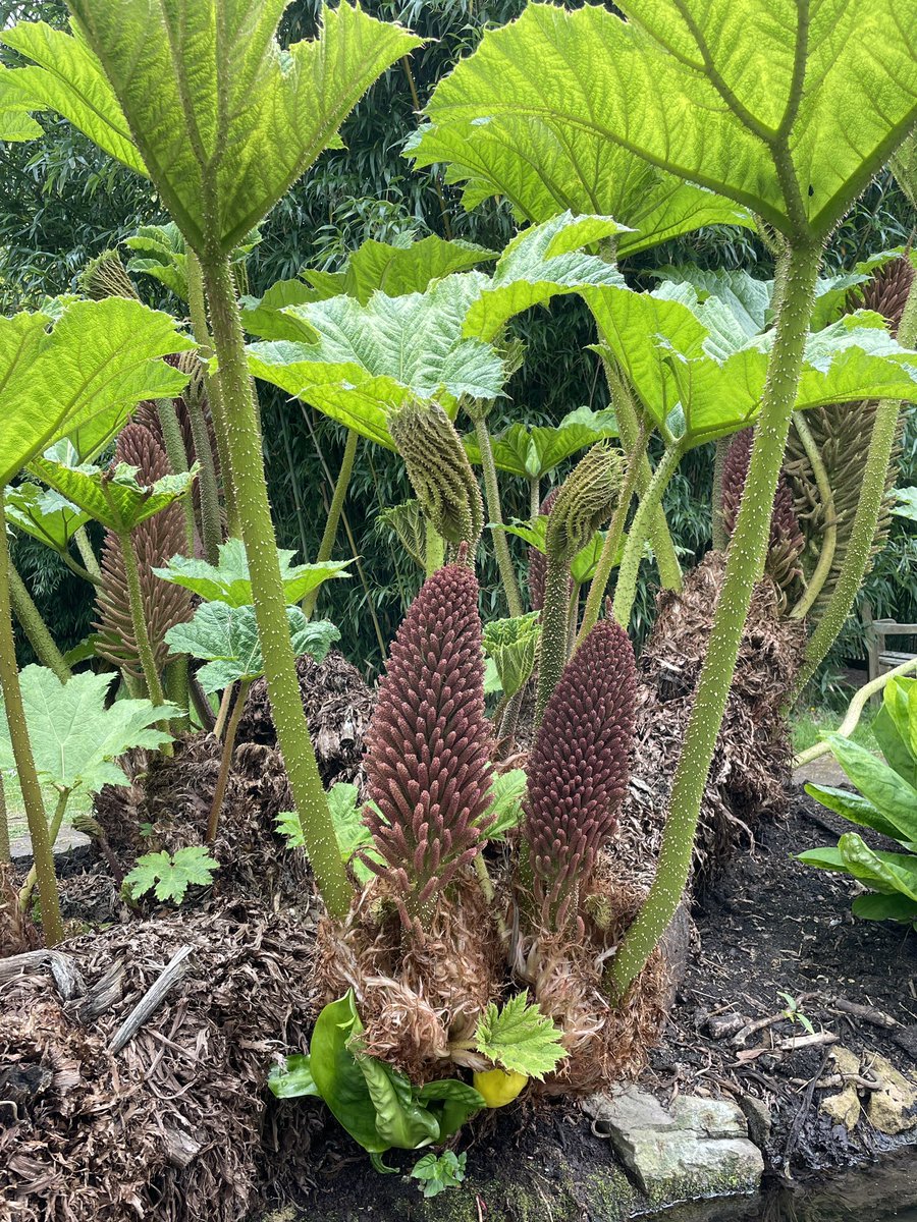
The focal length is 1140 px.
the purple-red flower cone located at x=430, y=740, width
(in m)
0.13m
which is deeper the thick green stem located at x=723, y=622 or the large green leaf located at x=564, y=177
the large green leaf
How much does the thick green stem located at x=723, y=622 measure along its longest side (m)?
0.81m
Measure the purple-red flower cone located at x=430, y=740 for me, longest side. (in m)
0.35m
